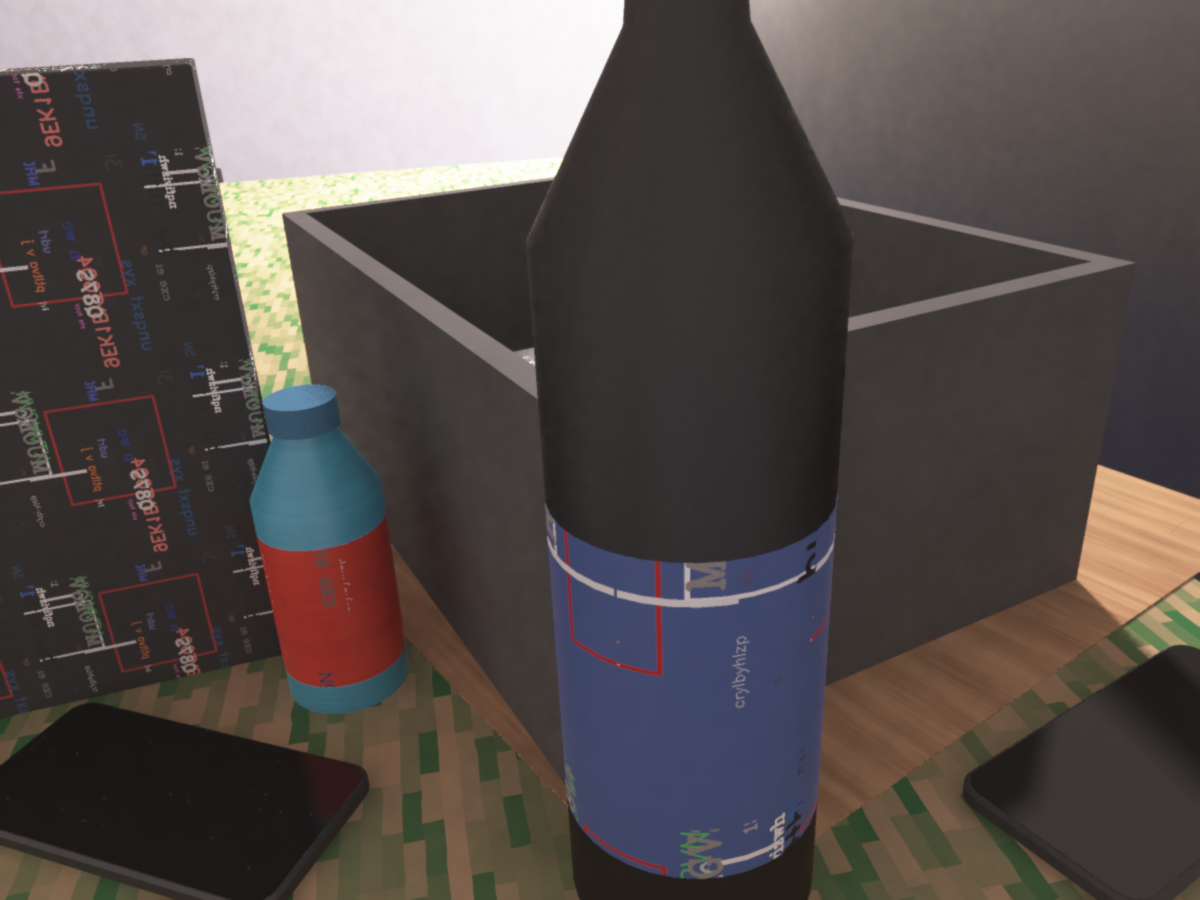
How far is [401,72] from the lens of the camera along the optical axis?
3.69m

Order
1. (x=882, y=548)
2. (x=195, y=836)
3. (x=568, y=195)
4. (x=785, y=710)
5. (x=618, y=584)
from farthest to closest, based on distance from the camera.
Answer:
(x=882, y=548)
(x=195, y=836)
(x=785, y=710)
(x=618, y=584)
(x=568, y=195)

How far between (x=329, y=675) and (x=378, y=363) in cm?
16.2

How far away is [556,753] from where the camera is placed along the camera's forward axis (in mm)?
406

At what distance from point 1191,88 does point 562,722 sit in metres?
0.78

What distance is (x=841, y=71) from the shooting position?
1.41 metres

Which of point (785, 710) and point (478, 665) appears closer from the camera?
point (785, 710)

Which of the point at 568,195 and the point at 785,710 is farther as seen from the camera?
the point at 785,710

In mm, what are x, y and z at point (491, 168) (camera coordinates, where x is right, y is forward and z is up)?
(-203, 1858, 526)

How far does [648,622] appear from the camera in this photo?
0.27 meters

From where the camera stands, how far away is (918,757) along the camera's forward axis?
41.1 cm

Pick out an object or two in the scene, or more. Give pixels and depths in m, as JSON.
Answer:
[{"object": "bottle", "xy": [327, 557], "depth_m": 0.420}]

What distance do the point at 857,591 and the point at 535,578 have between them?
0.15 metres

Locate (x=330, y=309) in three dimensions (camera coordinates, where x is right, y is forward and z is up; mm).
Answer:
(-159, 588, 83)

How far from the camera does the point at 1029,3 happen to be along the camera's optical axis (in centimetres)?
98.3

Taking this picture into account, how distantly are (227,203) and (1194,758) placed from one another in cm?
160.3

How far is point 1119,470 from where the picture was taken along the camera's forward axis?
36.92 inches

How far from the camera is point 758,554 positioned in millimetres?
265
